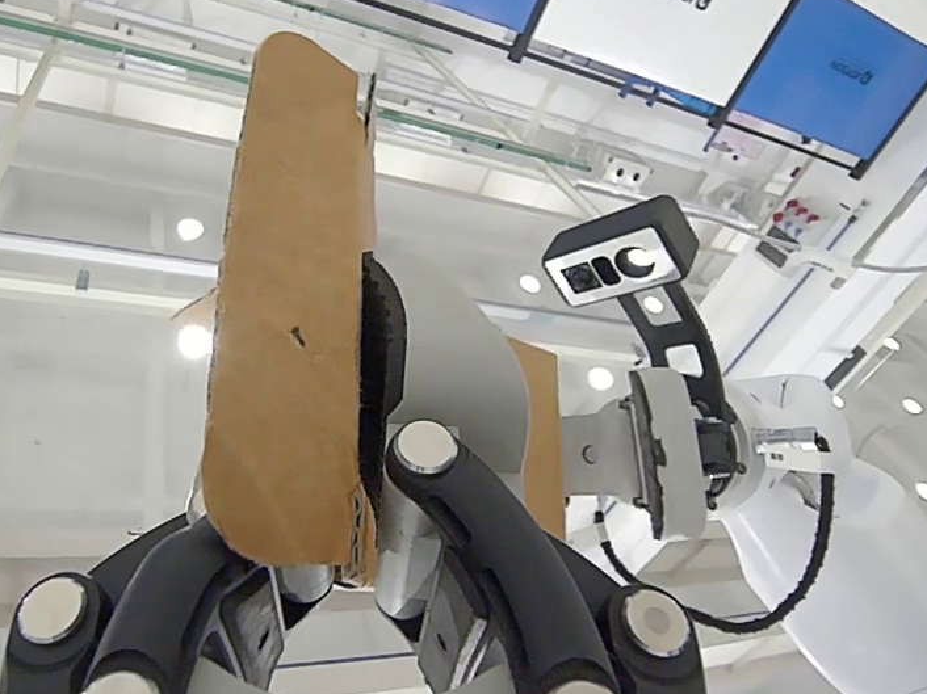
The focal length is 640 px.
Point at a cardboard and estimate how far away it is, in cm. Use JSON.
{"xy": [277, 469], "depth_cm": 8.1}
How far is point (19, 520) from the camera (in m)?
3.251
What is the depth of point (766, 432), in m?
0.325
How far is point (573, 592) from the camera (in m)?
0.070
